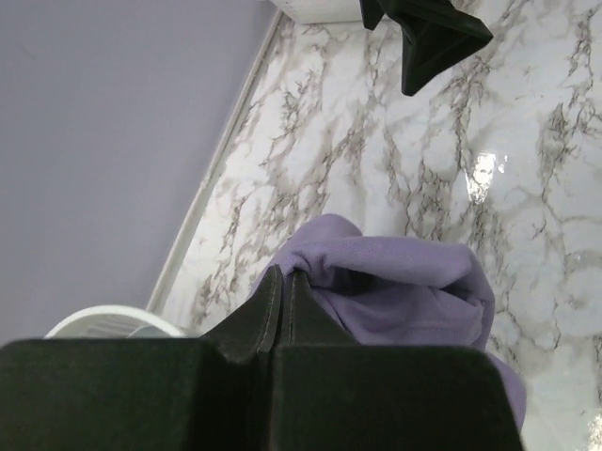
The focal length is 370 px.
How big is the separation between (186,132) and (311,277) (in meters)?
0.58

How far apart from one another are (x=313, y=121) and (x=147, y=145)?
10.80 inches

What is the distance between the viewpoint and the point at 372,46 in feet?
2.03

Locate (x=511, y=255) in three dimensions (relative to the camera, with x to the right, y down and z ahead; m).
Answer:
(0.251, 0.030, 0.442)

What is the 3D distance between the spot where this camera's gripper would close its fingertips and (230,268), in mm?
476

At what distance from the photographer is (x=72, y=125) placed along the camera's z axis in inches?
19.05

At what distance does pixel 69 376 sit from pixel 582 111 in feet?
1.92

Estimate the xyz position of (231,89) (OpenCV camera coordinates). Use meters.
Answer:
(-0.138, -0.271, 0.708)

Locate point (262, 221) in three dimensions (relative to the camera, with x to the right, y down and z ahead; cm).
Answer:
(-6.7, -1.4, 60.9)

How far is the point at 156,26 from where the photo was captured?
1.792 feet

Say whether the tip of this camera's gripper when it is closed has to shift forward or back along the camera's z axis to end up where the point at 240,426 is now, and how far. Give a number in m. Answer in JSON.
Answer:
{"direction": "back", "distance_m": 0.091}

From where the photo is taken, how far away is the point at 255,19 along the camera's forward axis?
0.71 metres

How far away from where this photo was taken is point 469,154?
498mm

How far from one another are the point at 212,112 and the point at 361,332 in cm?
62.3

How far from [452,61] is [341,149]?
0.30 meters

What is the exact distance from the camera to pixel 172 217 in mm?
668

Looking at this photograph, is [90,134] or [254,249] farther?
[254,249]

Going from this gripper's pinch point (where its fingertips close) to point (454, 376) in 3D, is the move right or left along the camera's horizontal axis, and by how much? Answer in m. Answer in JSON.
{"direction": "right", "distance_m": 0.019}

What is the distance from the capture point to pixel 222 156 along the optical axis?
27.26 inches

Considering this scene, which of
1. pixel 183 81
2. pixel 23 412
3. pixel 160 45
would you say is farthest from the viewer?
pixel 183 81

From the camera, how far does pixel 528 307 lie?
0.42 metres

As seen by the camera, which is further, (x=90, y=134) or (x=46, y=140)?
(x=90, y=134)

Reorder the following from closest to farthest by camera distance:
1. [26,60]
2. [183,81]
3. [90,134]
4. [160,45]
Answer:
1. [26,60]
2. [90,134]
3. [160,45]
4. [183,81]

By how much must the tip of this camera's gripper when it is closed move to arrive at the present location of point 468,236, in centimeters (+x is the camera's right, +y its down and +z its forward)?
(21.8, -1.1, 32.0)

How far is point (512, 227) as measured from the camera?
450 millimetres

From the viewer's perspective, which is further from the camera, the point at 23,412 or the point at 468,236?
the point at 468,236

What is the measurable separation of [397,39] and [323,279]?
1.914 ft
